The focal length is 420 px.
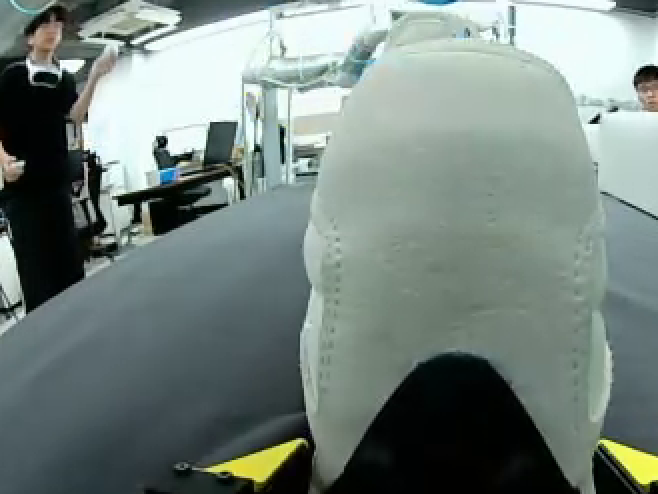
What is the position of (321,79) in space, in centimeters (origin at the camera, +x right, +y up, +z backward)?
(-7.3, 75.9, -181.9)

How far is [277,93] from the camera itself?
2.030 m

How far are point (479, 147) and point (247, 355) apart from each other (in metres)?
0.178

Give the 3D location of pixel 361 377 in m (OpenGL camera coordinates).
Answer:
(0.006, -0.026, -0.081)

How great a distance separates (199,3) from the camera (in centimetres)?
456.9

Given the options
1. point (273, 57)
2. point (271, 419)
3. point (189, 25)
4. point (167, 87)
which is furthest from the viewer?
point (167, 87)

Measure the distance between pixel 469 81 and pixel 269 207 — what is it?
632 millimetres

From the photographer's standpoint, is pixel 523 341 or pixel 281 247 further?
pixel 281 247

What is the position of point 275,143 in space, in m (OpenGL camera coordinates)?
(-0.299, 0.536, -2.147)

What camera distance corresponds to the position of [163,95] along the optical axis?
5.336 metres

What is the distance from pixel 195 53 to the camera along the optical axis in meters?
5.051

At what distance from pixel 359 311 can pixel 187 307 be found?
9.70 inches

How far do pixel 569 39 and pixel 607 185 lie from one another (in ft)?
14.693

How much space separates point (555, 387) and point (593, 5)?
17.502 ft

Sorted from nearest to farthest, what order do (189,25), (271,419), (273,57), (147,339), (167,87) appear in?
(271,419), (147,339), (273,57), (189,25), (167,87)

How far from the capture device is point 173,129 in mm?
5354

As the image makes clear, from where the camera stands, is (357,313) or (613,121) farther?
(613,121)

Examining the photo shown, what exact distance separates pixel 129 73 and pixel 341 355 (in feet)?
21.134

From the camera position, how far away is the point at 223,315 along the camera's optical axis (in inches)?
10.88

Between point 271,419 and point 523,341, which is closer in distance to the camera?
point 523,341

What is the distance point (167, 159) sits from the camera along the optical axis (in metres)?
4.502

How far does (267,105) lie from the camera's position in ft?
6.644

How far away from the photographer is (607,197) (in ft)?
1.861
